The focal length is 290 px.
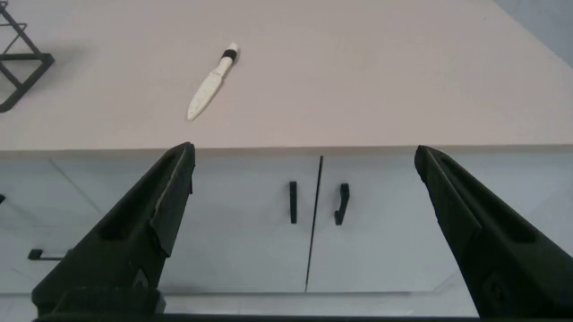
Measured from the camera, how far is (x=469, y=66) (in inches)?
19.15

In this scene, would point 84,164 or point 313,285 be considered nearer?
point 84,164

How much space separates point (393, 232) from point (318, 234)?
148mm

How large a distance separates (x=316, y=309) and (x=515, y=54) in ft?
2.614

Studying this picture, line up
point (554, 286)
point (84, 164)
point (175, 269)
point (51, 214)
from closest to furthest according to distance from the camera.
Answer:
point (554, 286) → point (84, 164) → point (51, 214) → point (175, 269)

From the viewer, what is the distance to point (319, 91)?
17.63 inches

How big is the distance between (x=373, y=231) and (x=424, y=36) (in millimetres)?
386

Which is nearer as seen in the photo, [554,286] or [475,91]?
[554,286]

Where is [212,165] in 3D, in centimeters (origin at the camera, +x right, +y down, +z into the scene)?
(-10.0, 0.8, 40.8)

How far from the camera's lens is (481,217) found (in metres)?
0.082

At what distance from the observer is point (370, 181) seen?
0.451 m

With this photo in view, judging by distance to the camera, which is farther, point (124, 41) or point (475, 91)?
point (124, 41)

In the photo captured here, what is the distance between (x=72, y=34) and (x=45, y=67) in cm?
12.4

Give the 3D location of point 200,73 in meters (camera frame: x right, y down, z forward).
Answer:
(-0.137, -0.141, 0.476)

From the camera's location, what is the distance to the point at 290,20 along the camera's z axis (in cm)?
59.7

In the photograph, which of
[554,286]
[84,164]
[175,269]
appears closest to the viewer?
[554,286]

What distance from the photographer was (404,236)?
1.941 ft

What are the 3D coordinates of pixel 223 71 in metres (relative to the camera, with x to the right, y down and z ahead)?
(-0.097, -0.142, 0.466)

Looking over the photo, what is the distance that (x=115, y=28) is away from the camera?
23.03 inches

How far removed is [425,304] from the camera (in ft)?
2.838

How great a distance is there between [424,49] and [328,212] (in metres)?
0.339

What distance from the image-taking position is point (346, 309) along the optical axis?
2.876ft

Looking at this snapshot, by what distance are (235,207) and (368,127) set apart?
26.2 centimetres
